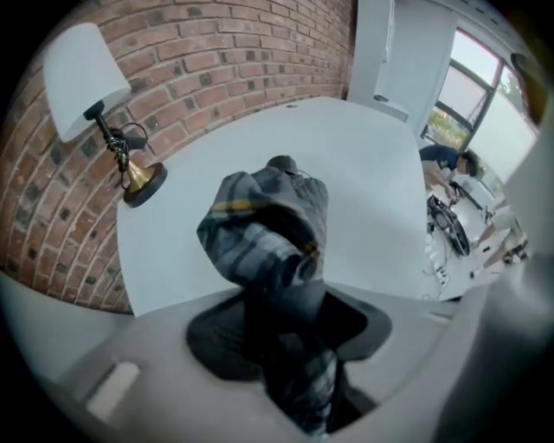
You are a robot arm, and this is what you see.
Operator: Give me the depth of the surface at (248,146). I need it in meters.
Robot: about 0.293 m
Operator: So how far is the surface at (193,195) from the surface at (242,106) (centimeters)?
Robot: about 43.1 cm
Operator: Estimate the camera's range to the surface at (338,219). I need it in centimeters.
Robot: about 18.2 cm
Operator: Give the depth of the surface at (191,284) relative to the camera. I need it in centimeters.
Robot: about 13.4 cm
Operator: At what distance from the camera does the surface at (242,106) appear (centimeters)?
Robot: about 40.1 cm
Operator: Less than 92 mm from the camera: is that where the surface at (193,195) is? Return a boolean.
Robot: false
